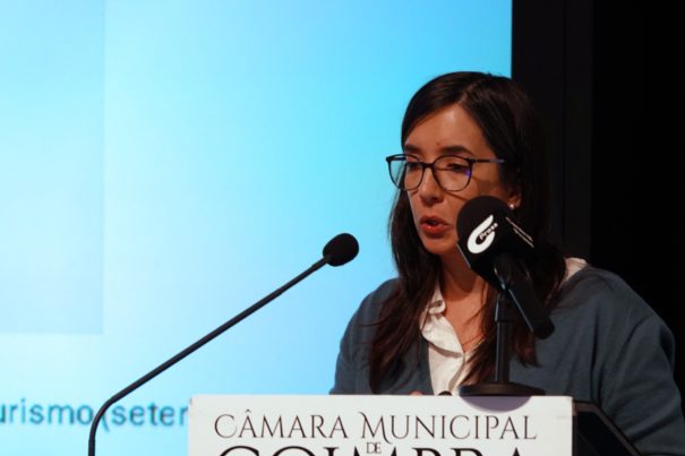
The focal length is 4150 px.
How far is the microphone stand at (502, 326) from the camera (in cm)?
538.0
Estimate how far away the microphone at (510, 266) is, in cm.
538.0
